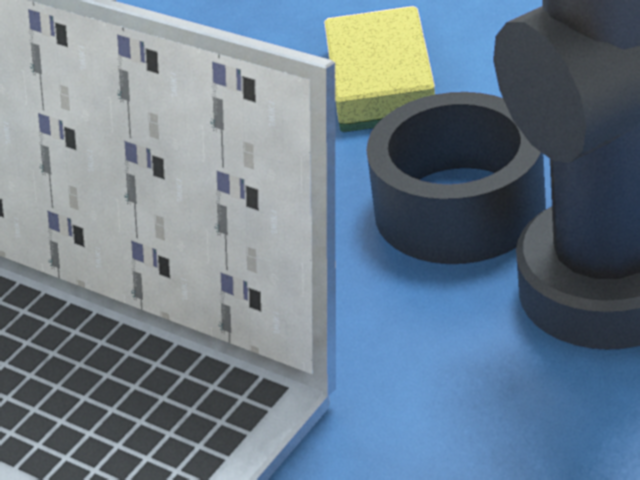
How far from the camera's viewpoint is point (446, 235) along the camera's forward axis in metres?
0.985

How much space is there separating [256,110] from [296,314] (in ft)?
0.366

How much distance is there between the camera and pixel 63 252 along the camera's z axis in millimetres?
983

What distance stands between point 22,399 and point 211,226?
0.456 feet

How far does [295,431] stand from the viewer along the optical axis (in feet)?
2.935

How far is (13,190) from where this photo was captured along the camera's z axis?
985mm

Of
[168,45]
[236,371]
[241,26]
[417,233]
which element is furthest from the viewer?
[241,26]

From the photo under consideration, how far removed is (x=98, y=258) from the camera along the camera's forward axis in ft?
3.176

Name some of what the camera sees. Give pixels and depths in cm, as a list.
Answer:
- sponge [377, 64]: 111.3 cm

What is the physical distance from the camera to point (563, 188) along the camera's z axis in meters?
0.899

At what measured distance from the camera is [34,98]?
0.942 meters

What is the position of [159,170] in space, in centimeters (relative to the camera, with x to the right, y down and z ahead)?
(-8.3, -3.6, 91.1)

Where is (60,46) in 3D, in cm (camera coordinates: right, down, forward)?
(-13.4, -10.0, 91.4)

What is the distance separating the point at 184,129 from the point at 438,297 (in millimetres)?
184

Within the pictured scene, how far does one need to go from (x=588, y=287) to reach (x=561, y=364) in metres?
0.044

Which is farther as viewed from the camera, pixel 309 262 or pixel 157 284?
pixel 157 284

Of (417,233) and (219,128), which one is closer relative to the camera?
(219,128)

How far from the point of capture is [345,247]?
102.1 centimetres
